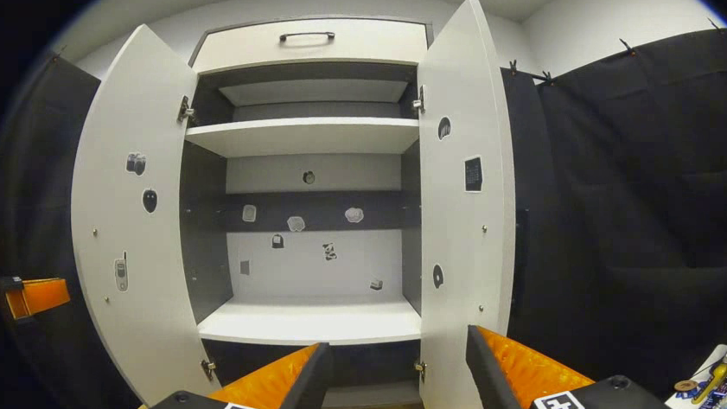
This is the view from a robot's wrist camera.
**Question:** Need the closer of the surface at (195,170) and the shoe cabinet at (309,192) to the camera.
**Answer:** the surface at (195,170)

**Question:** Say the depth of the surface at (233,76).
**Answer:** about 50.6 cm

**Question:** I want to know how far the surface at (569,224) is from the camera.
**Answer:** about 98.0 cm

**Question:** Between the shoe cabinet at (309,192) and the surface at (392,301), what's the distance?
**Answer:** about 42.5 cm

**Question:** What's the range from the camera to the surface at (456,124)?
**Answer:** about 35.1 cm

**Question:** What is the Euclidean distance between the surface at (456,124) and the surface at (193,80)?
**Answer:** about 50.7 cm

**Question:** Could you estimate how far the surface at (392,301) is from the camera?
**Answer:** about 73.9 cm

